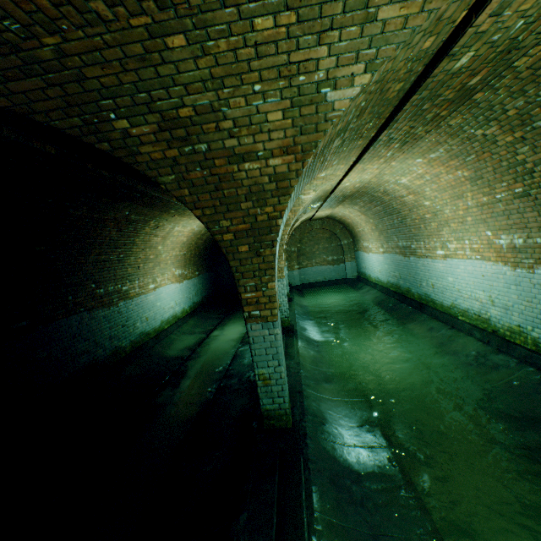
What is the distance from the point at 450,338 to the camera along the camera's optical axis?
7.03m

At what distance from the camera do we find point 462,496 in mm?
3275

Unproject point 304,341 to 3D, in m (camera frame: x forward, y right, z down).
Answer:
(8.23, 1.04, 2.15)

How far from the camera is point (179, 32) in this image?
6.06 ft

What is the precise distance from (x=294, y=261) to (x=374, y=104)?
15.4 m

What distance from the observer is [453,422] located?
4.52 m

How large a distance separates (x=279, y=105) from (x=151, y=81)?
3.52 feet

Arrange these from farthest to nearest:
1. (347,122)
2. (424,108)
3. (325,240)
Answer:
1. (325,240)
2. (424,108)
3. (347,122)

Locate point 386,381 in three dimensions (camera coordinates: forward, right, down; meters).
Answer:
(6.04, 2.59, 2.48)

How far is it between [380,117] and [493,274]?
14.8ft

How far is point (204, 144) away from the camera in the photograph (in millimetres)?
2729

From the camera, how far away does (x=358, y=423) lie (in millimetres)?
4582

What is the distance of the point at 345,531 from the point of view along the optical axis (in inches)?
109

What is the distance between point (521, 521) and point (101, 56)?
5.88 m

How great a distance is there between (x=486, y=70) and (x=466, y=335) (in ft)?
20.0

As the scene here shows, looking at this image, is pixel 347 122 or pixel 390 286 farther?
pixel 390 286

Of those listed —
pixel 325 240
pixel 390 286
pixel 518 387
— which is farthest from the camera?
pixel 325 240

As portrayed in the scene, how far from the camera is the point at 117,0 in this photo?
1.60m

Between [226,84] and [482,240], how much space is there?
248 inches

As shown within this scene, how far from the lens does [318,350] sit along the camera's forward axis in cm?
779

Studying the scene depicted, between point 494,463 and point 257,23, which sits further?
point 494,463

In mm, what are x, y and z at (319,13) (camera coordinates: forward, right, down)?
(1831, 329, -1742)
